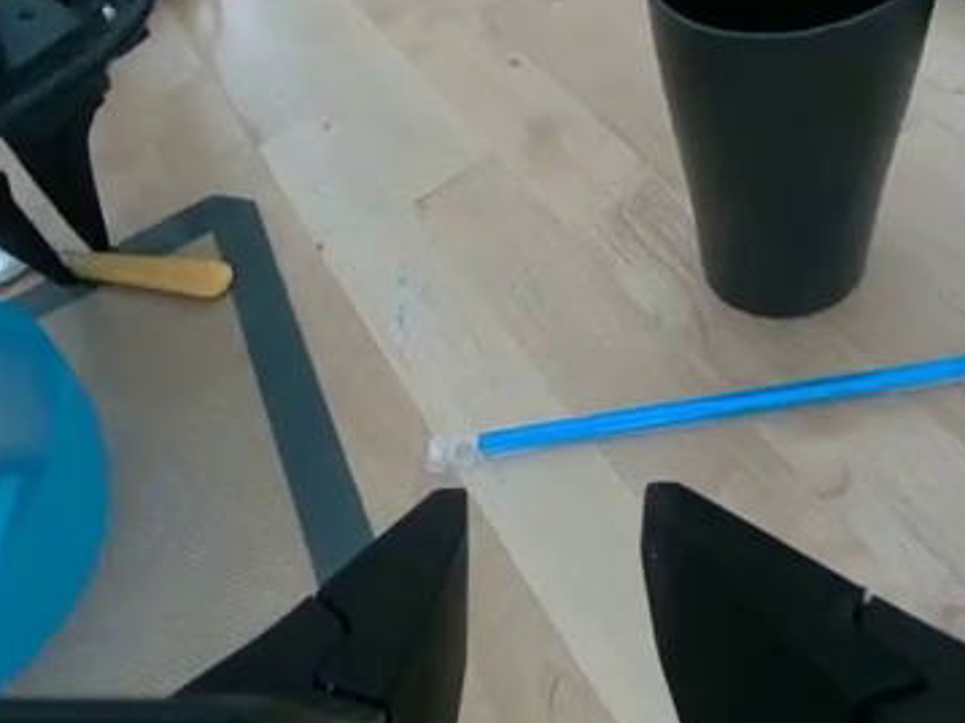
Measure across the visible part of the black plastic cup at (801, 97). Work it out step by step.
Physical size ≈ 6.4 cm
Edge pixels: (667, 97), (907, 97)
Size in pixels = 907 - 667 = 240 px
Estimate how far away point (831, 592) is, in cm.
7.4
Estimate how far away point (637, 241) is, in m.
0.35
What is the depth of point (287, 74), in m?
0.49
